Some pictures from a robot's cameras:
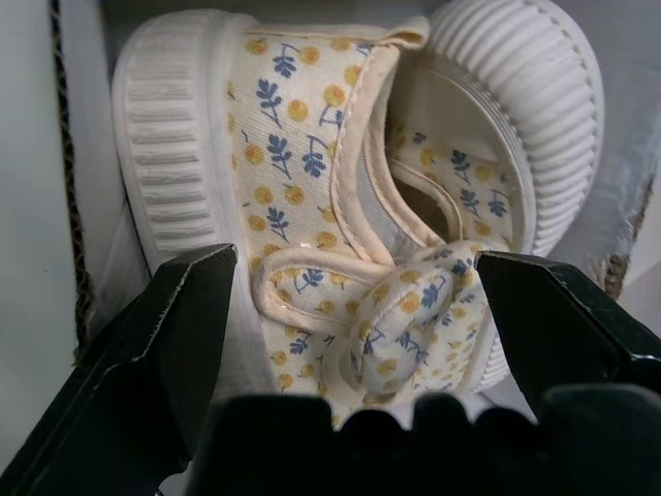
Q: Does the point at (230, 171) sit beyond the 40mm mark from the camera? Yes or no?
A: yes
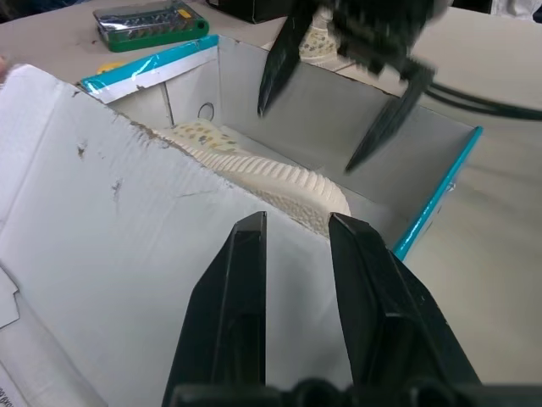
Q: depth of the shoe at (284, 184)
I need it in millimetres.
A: 163mm
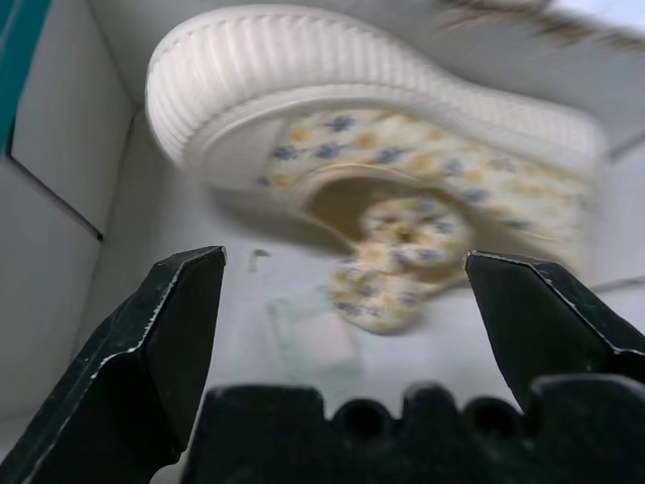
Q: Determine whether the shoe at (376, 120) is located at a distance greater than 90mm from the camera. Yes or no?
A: yes
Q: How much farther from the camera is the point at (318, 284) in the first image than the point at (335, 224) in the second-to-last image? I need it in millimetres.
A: 27mm
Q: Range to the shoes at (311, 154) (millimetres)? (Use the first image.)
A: 103mm
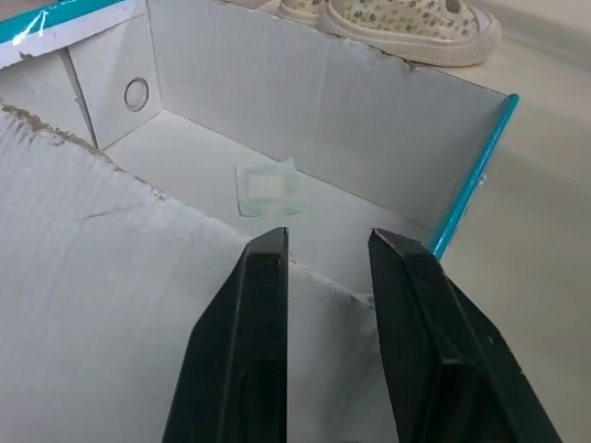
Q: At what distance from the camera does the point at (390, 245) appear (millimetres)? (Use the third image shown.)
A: 157mm
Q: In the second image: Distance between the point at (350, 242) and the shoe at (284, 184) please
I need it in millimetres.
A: 87mm
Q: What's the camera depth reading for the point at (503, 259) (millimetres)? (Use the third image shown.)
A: 87mm
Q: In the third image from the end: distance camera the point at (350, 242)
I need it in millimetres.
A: 79mm
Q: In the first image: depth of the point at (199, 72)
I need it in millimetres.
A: 91mm
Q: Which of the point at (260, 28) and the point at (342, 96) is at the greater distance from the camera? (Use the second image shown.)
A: the point at (260, 28)
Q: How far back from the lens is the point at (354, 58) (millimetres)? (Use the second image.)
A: 192mm
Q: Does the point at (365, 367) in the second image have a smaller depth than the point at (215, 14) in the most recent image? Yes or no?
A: yes
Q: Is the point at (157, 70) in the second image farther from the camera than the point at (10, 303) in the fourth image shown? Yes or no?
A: yes
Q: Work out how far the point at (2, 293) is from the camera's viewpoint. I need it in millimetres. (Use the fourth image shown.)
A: 115mm
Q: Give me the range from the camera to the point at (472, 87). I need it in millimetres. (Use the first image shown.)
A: 104mm
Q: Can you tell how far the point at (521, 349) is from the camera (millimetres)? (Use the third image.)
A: 77mm
